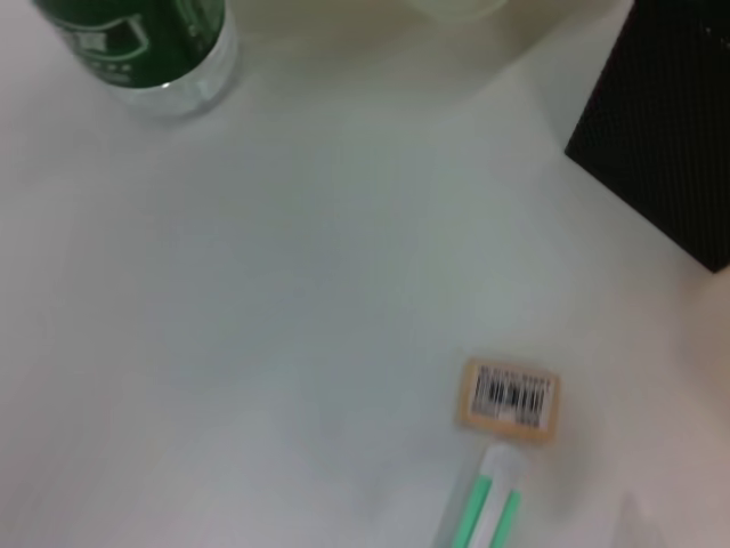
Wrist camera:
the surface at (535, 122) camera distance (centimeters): 26.9
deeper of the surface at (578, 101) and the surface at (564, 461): surface at (578, 101)
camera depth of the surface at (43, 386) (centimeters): 25.3
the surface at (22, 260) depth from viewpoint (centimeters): 26.8
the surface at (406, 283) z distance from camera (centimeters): 25.5
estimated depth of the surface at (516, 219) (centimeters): 25.9
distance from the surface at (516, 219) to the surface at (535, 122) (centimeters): 4.1
